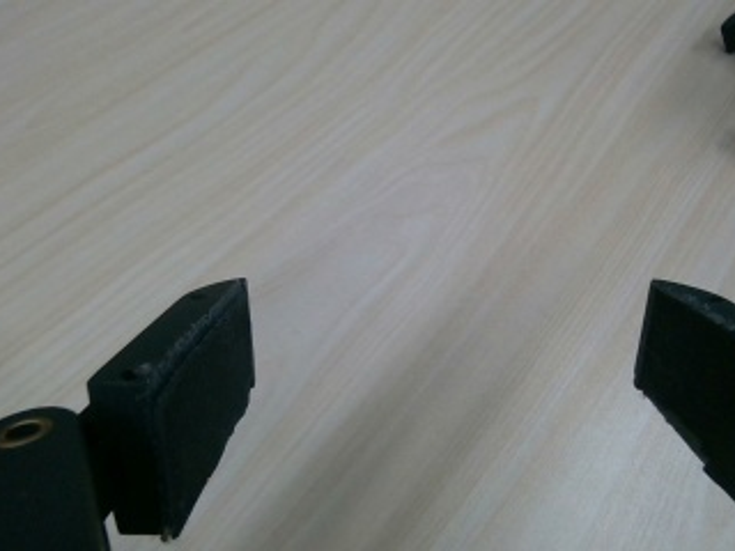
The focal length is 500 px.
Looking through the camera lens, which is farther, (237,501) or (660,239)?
(660,239)

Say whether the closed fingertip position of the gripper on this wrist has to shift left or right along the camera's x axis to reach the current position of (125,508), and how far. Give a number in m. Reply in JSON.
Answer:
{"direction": "left", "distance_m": 0.050}

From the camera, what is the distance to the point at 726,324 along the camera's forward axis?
0.073 metres

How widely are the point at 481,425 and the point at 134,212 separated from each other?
182 mm

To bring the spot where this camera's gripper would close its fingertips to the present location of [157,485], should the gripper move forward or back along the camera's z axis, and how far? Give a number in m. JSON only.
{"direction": "back", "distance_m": 0.045}

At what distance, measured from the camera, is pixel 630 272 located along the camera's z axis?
225 millimetres

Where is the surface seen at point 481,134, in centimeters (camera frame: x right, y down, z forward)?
(6.1, -7.6, 26.3)

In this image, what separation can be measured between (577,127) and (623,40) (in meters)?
0.088

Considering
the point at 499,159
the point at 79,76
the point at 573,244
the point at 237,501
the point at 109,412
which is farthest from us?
the point at 79,76

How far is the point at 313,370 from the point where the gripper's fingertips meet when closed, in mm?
103

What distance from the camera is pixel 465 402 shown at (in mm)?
197

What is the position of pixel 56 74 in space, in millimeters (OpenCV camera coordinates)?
(-168, -109, 281)

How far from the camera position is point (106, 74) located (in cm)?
28.1

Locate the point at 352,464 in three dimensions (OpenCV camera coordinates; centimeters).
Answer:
(-0.5, 7.1, 18.7)

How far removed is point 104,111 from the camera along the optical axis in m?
0.268

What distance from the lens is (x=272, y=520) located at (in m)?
0.179

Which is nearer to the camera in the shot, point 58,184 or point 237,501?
point 237,501

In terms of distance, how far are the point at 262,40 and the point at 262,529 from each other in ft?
0.842

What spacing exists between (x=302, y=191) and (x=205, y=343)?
0.172 metres

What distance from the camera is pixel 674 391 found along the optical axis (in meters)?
0.084

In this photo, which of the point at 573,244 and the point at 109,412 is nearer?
the point at 109,412

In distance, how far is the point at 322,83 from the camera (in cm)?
27.9

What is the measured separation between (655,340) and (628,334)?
13.7 centimetres

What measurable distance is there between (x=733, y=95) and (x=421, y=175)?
0.203 metres

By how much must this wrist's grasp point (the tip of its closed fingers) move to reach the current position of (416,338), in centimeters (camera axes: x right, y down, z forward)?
(0.4, 1.9, 9.7)

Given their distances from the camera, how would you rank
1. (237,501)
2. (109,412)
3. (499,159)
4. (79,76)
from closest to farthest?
(109,412) < (237,501) < (499,159) < (79,76)

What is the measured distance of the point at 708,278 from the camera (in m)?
0.223
